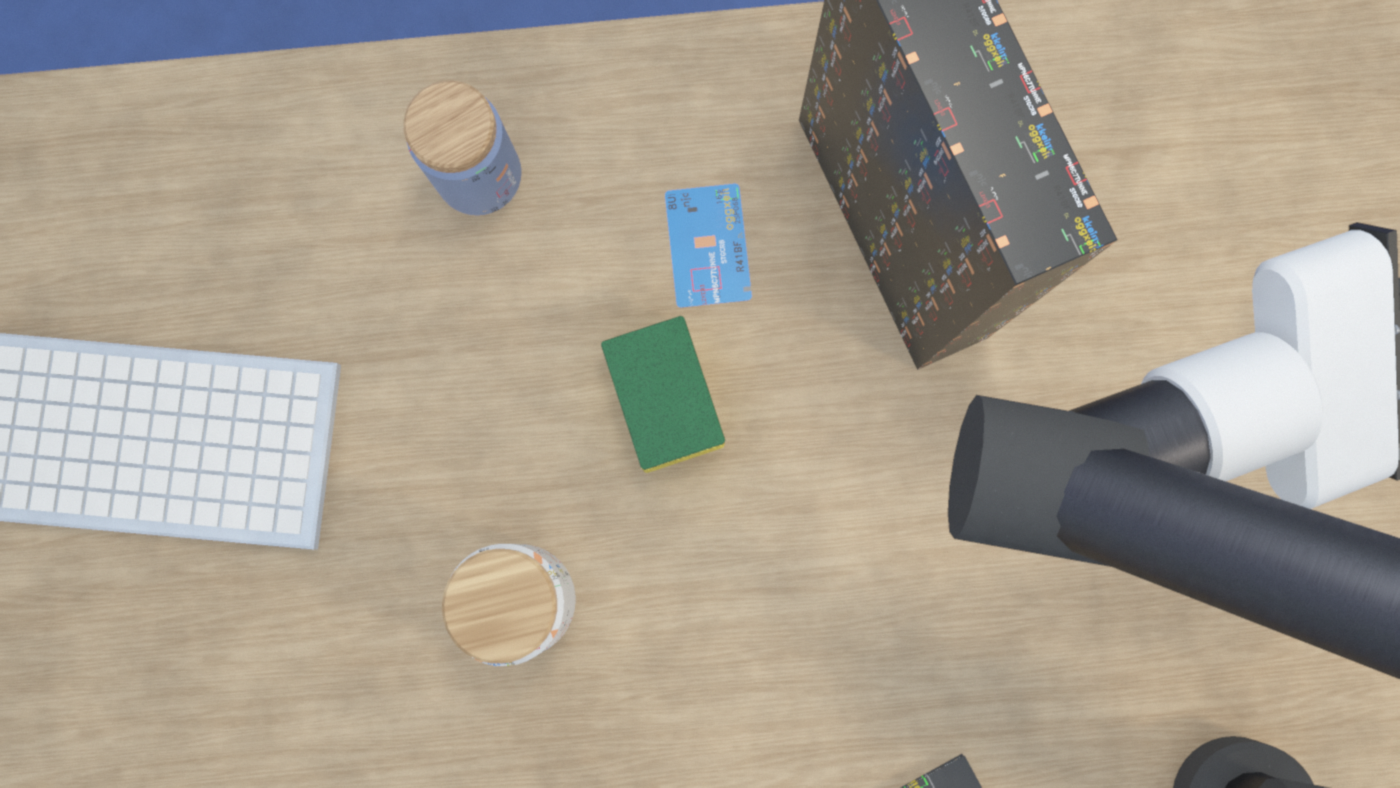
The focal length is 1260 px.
From where the picture was taken, the jar @ (462, 147) is about 798 mm away.
From the lens, the box @ (946, 166) is about 631 mm away.
The sponge @ (663, 394) sits 852 mm from the camera.
The surface at (1271, 299) sits 587 mm from the camera.
The distance from the camera to the surface at (223, 348) is 896 mm.
The surface at (905, 457) lies at roughly 885 mm from the camera.
Seen from the camera, of the surface at (1392, 421) and the surface at (100, 681) the further one is the surface at (100, 681).
The distance of the keyboard @ (165, 440) from the surface at (905, 457) is about 515 mm.
